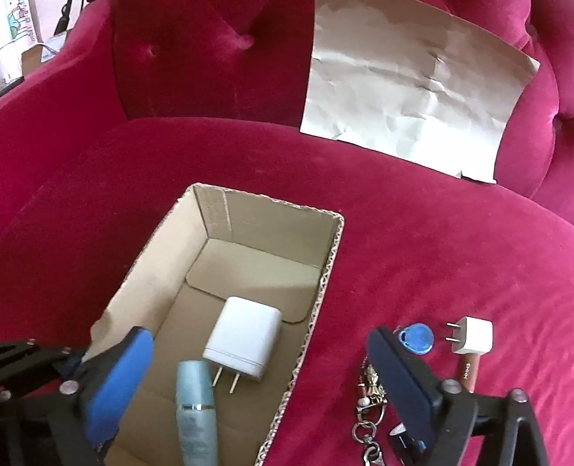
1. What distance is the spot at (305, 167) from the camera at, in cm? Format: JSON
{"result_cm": 33.0}
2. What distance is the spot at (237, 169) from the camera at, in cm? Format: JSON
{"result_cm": 32.8}
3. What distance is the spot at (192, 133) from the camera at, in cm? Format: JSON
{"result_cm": 39.4}
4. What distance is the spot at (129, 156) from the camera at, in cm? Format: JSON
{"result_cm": 36.0}
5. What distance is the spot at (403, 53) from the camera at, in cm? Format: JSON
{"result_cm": 28.1}
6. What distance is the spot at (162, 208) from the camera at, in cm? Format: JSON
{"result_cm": 28.4}
